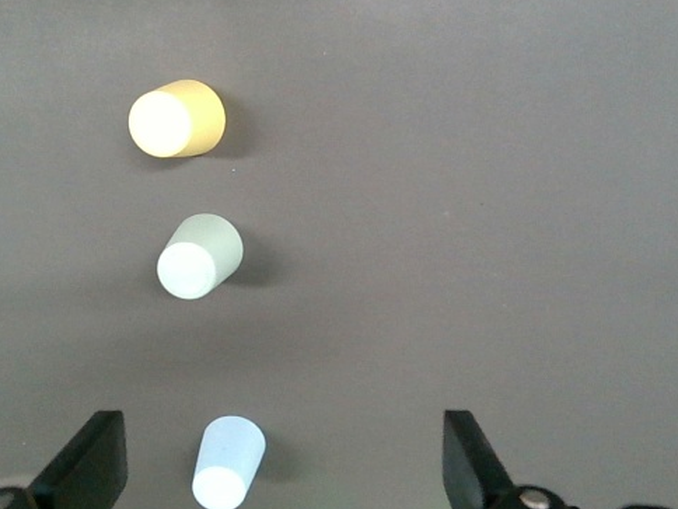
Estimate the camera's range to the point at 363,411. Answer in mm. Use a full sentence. The point at 363,411 is at a depth of 642 millimetres.
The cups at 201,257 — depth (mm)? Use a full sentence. The cups at 201,257 lies at roughly 497 millimetres from the camera.
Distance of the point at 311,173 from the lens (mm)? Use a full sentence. Looking through the camera, the point at 311,173 is about 559 millimetres away.
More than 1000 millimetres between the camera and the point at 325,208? Nope
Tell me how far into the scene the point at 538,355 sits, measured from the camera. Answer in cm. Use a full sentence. From where the picture was taken, the point at 538,355 is about 62.0 centimetres away.
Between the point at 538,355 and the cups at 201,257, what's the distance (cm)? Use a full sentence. Between the point at 538,355 and the cups at 201,257, the distance is 38.7 centimetres.
